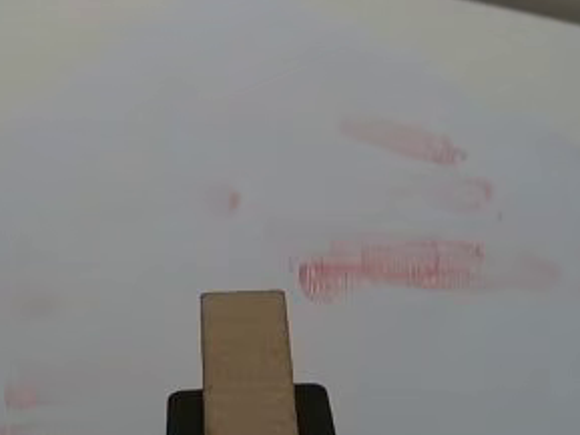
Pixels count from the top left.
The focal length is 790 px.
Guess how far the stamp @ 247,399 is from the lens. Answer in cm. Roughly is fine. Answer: Approximately 16 centimeters.
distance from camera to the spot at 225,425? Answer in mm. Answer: Approximately 156 millimeters.
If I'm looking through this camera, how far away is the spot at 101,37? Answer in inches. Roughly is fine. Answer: Approximately 11 inches.
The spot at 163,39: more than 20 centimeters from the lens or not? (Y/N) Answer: Y.
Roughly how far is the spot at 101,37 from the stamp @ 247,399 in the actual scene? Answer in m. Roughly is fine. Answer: Approximately 0.17 meters.
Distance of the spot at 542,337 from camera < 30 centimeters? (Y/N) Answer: Y.
